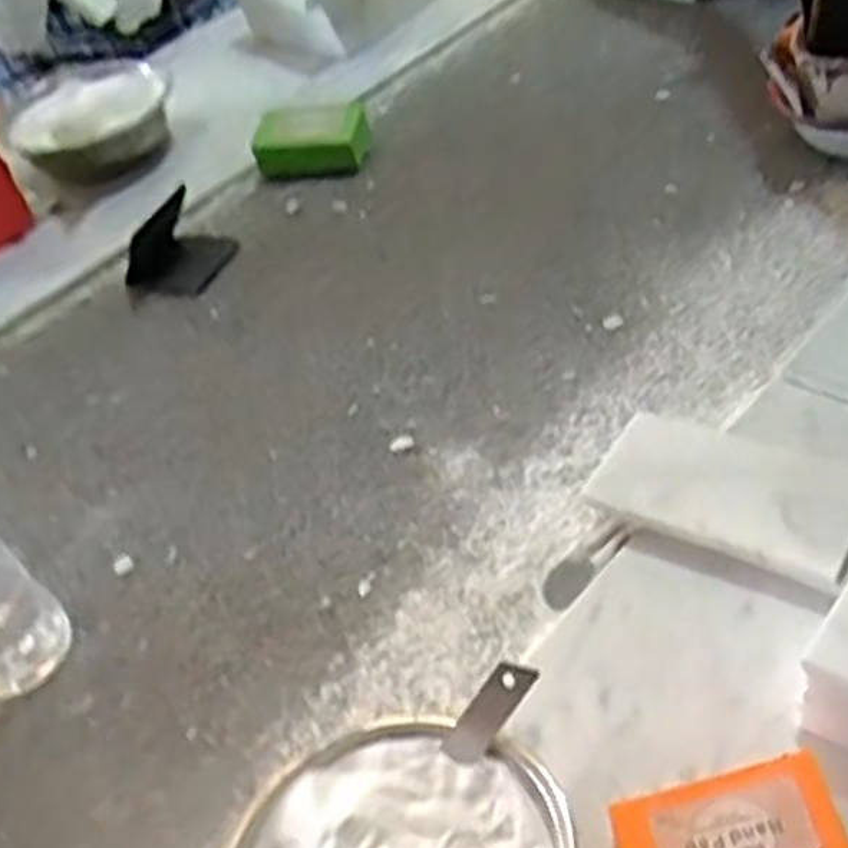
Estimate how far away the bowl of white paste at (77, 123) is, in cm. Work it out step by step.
Edge pixels: (6, 142), (169, 91)
Real size ≈ 16.4 cm
Size in pixels = √((169 − 6)² + (142 − 91)²) = 171 px
Focal length ≈ 1030 px
Distance from the camera = focal length × real size / size in pixels = 1030 × 16.4 / 171 = 98.8 cm
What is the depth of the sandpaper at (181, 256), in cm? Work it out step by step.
Edge pixels: (125, 284), (238, 242)
Real size ≈ 9.9 cm
Size in pixels = √((238 − 125)² + (284 − 242)²) = 121 px
Distance from the camera = focal length × real size / size in pixels = 1030 × 9.9 / 121 = 84.3 cm
